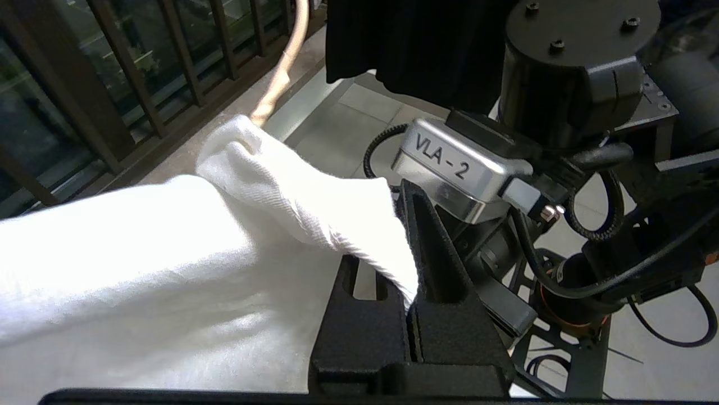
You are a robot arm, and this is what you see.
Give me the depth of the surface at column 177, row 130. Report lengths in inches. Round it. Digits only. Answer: 34
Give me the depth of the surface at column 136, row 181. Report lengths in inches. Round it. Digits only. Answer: 32
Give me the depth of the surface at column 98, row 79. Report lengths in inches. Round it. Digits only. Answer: 27
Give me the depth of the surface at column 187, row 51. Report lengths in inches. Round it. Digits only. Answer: 32
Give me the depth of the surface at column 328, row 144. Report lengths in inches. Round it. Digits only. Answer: 51
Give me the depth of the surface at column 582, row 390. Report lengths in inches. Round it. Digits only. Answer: 20
